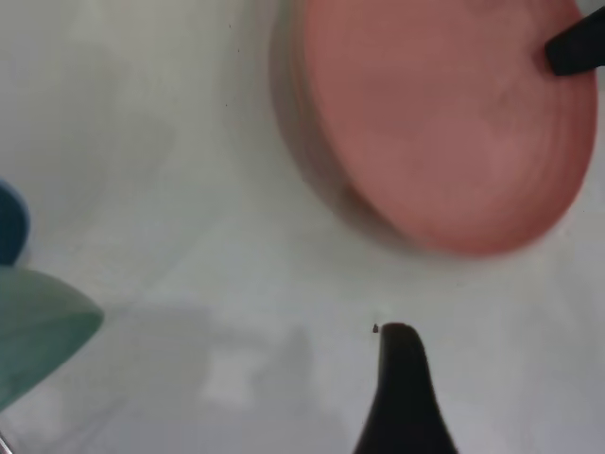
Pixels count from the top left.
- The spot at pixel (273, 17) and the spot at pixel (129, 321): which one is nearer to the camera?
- The spot at pixel (129, 321) is closest.
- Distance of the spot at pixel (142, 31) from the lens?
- Roughly 30.4 cm from the viewpoint.
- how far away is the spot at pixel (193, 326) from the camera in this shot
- Close to 28.2 cm.
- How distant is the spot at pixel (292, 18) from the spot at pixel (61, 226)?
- It's about 17.2 cm.
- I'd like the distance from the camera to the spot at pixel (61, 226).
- The camera is 27.1 cm from the spot at pixel (61, 226).
